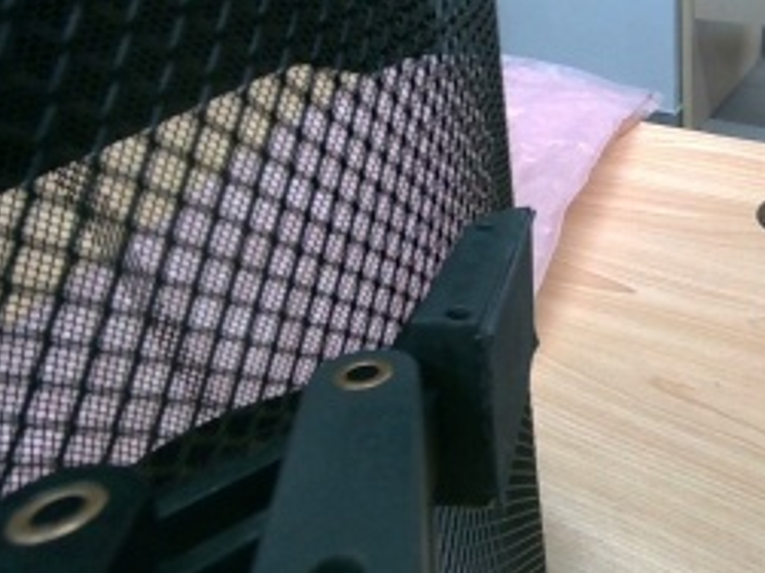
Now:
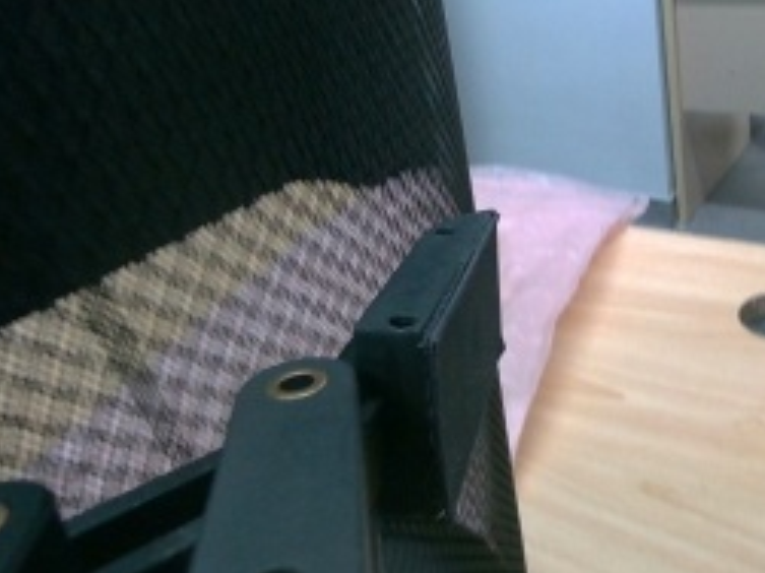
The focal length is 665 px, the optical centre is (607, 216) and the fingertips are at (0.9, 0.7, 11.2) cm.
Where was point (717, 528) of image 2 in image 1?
[732, 425]
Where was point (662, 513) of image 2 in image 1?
[674, 408]
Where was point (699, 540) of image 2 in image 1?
[712, 436]
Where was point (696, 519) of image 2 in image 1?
[709, 415]
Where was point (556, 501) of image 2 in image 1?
[561, 392]
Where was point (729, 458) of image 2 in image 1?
[744, 356]
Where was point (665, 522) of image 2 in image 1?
[677, 417]
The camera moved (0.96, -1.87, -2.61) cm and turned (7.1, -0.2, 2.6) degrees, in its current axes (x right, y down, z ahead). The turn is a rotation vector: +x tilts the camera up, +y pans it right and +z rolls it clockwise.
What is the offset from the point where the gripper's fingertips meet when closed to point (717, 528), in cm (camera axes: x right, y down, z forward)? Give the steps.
Same point in image 1: (732, 425)
Lens distortion: small
Without the rotation = (732, 425) rotated by (-7.1, 0.2, -2.6) degrees = (752, 513)
Parallax in x = 752 − 717 = 35 px
Pixels from centre = 752 − 607 = 145 px
Depth = (focal length × move right − pixels from centre × move ahead) ÷ parallax = (665 × 0.96 − 145 × (-2.61)) ÷ 35 = (638.4 − (-378.45)) ÷ 35 = 1016.85 ÷ 35 = 29.1 cm
Right of the camera ≈ 4.9 cm
Down from the camera ≈ 13.8 cm
From the fingertips = (right, down, depth) − fingertips = (4.9, 13.8, 29.1) − (0.9, 0.7, 11.2) = (4.0, 13.1, 17.9) cm
Is that point where the fingertips would close? no
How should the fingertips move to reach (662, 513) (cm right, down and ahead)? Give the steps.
Same point in image 1: (674, 408)
Lens distortion: small
Without the rotation = (674, 408) rotated by (-7.1, 0.2, -2.6) degrees = (690, 498)
Parallax in x = 690 − 662 = 28 px
Pixels from centre = 690 − 607 = 83 px
Depth = (focal length × move right − pixels from centre × move ahead) ÷ parallax = (665 × 0.96 − 83 × (-2.61)) ÷ 28 = (638.4 − (-216.63)) ÷ 28 = 855.03 ÷ 28 = 30.5 cm
Right of the camera = (x − centre x) × depth ÷ focal length = (662 − 607) × 30.5 ÷ 665 = 2.5 cm
Down from the camera = (y − centre y) × depth ÷ focal length = (513 − 216) × 30.5 ÷ 665 = 13.6 cm
From the fingertips = (right, down, depth) − fingertips = (2.5, 13.6, 30.5) − (0.9, 0.7, 11.2) = (1.6, 12.9, 19.3) cm
Is that point where the fingertips would close? no
